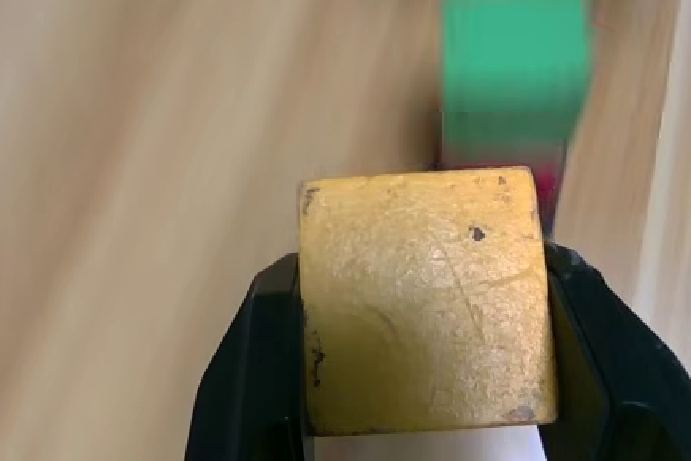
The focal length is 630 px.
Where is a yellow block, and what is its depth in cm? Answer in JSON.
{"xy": [430, 304], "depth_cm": 10.1}
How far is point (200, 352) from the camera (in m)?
0.237
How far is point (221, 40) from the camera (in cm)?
28.9
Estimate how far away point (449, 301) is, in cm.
10.1
